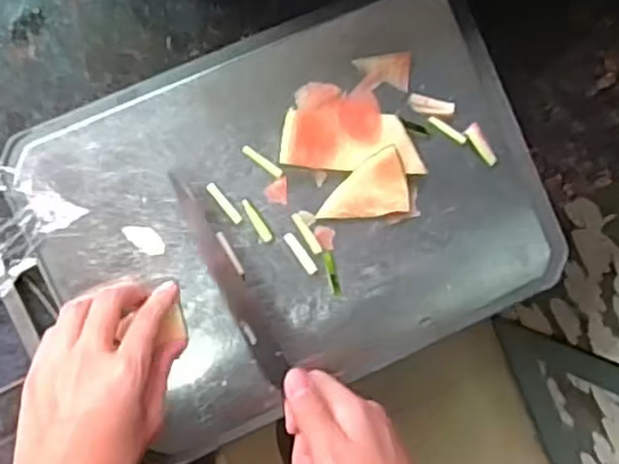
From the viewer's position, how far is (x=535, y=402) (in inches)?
49.24

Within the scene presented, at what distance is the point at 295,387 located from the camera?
478 mm

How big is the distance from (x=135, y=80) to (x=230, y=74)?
0.240ft

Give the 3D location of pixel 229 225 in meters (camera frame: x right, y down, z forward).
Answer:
(-0.060, -0.005, 0.522)

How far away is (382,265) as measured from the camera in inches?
21.64

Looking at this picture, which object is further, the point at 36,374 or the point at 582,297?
the point at 582,297

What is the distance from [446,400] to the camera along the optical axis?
4.839ft

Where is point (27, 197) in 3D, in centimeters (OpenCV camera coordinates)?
(-20.1, -2.5, 50.0)

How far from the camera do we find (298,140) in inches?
20.40

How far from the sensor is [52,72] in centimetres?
52.2

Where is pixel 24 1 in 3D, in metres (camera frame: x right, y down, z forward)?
(-0.211, -0.170, 0.517)

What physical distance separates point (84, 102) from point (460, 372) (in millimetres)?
1127

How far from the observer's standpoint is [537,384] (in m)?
1.203

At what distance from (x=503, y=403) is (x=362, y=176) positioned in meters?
1.077

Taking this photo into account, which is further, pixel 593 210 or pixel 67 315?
pixel 593 210

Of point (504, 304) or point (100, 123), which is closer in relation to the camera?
point (100, 123)

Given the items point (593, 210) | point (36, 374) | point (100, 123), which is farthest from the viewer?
point (593, 210)

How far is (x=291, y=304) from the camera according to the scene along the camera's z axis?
53.4 centimetres

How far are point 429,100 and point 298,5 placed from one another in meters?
0.126

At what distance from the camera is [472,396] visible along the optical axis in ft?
4.829

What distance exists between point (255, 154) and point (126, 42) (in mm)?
130

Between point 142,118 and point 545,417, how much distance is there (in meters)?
0.992

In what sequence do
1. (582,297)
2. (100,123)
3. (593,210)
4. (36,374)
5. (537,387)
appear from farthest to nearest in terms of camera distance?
(537,387) → (582,297) → (593,210) → (100,123) → (36,374)
